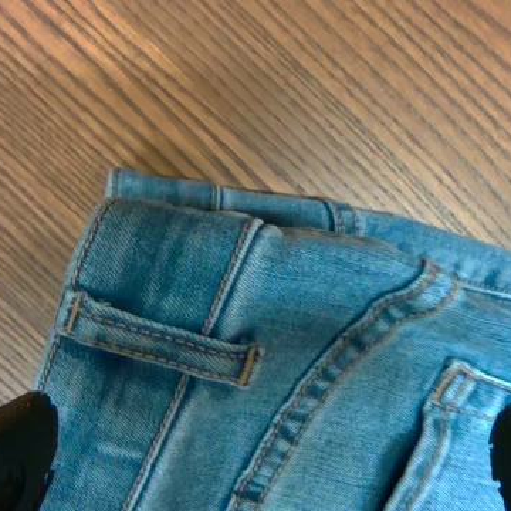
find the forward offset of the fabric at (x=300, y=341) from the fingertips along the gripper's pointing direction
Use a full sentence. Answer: Projected onto the approach axis, the distance from the fingertips to the fabric comes to 75 mm.
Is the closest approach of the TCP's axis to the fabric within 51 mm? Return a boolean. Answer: true
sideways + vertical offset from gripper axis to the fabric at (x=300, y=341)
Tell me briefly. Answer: Move the gripper 9 mm right and 36 mm down.
